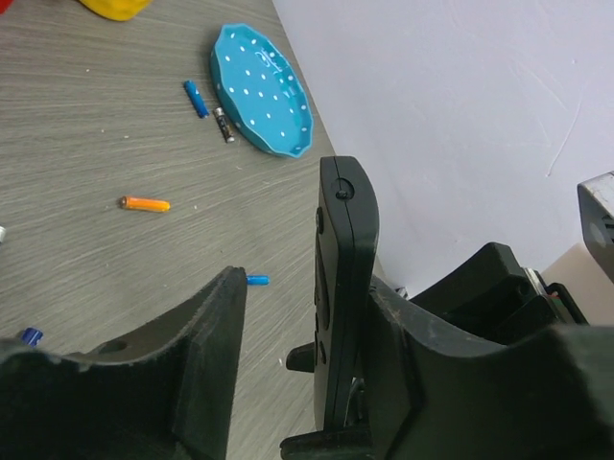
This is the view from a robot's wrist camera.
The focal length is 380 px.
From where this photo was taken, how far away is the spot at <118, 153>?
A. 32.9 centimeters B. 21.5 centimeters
A
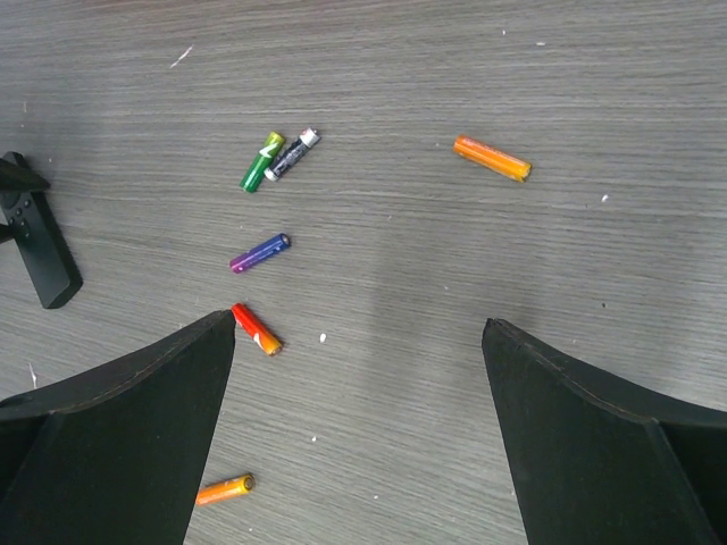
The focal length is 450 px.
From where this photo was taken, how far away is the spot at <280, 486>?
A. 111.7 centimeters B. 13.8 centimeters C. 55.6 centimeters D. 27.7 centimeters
D
